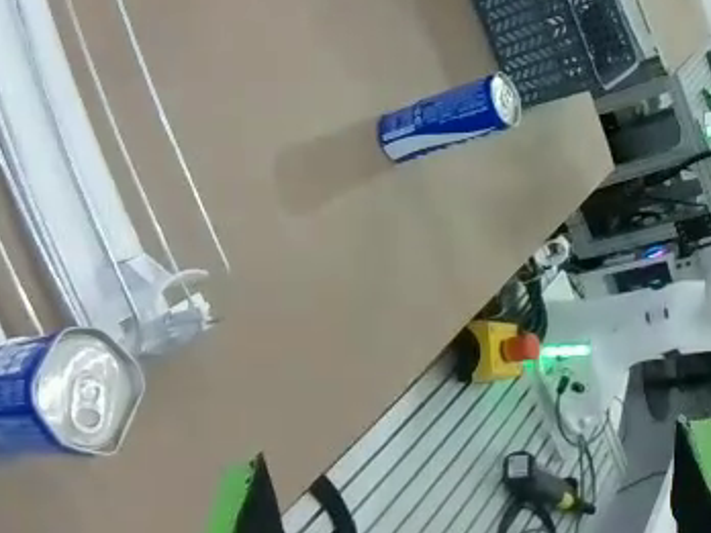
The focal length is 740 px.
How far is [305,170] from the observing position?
2.029 ft

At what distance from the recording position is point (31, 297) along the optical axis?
411 mm

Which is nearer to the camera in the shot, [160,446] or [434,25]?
[160,446]

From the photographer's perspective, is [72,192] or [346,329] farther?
[346,329]

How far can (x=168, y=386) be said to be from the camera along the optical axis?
0.48m

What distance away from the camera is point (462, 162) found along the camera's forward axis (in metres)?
0.82

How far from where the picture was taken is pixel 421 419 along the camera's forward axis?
891 mm

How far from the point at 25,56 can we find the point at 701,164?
2.64 meters

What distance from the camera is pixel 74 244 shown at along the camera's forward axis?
437 mm

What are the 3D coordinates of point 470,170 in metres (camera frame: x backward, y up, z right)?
(-0.830, 0.110, 0.131)

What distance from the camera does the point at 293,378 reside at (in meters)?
0.56

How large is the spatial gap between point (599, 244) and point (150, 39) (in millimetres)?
2949

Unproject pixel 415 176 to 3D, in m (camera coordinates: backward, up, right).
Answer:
(-0.741, 0.091, 0.060)

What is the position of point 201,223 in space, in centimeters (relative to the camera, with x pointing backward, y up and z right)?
(-52.6, 3.0, -11.2)

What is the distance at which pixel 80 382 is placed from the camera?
0.28 meters

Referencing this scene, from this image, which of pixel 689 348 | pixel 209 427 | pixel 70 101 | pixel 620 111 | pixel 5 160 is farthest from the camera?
pixel 620 111

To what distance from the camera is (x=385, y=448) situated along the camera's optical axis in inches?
32.70

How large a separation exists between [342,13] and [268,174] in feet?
0.70

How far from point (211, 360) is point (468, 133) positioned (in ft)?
1.03

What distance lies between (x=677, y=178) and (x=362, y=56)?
2.56 metres

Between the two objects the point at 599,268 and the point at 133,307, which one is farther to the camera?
the point at 599,268

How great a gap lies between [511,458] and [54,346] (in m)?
0.83

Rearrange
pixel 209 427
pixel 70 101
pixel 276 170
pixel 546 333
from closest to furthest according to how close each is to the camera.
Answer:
pixel 70 101 → pixel 209 427 → pixel 276 170 → pixel 546 333
